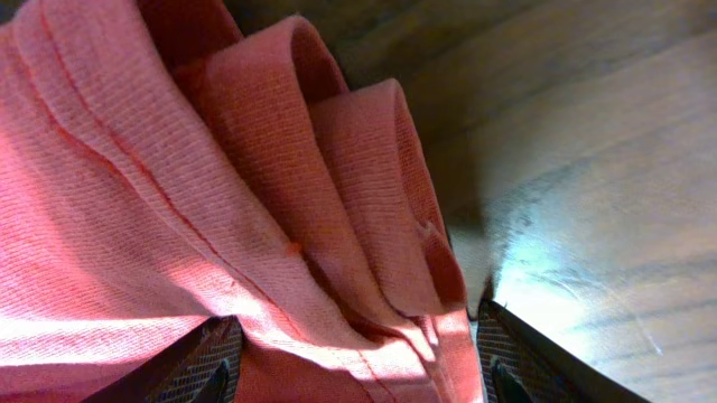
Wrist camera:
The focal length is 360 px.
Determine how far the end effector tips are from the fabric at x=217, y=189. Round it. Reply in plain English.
The fabric at x=217, y=189 sits 6 cm from the gripper's fingertips.
